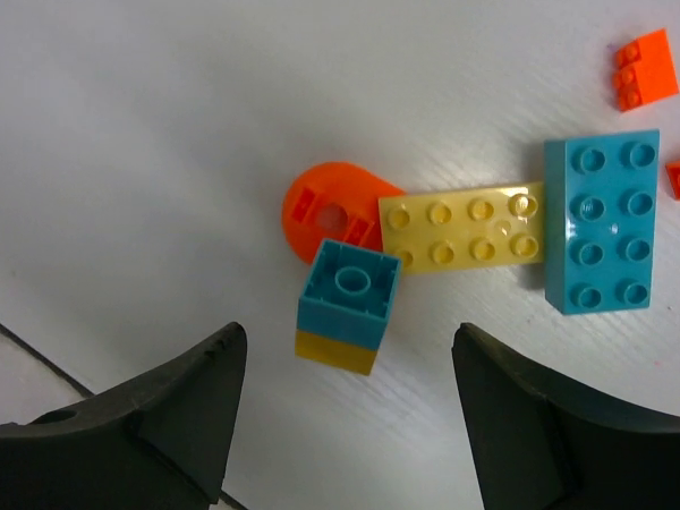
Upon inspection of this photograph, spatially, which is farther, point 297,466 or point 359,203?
point 297,466

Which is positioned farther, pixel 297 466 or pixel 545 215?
pixel 297 466

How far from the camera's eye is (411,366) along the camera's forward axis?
0.196 metres

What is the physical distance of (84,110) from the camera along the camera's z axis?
199mm

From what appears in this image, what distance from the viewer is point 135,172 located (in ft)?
0.656

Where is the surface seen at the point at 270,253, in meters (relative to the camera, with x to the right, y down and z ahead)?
(-0.030, -0.001, 0.197)

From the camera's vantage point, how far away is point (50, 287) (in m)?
0.213

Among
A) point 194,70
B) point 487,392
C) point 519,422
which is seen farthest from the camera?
point 194,70

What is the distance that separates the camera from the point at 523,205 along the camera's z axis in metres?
0.167

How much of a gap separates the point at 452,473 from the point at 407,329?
0.072 m

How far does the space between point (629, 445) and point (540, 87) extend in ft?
0.515

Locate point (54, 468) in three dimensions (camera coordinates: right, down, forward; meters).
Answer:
(-0.035, 0.026, 0.054)

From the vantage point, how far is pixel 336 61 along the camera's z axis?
0.598 feet

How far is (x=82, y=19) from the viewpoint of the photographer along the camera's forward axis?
0.634 feet

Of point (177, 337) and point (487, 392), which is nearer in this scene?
point (487, 392)

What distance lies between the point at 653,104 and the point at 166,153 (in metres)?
0.201

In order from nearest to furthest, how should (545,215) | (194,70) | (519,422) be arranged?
(519,422) → (545,215) → (194,70)

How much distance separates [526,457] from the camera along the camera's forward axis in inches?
3.33

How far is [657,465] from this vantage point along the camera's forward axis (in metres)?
0.048

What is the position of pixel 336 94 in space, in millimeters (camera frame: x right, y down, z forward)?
(-2, -66, 184)

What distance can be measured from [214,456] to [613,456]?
93mm

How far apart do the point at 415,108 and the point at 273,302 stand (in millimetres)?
102

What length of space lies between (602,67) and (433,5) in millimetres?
70
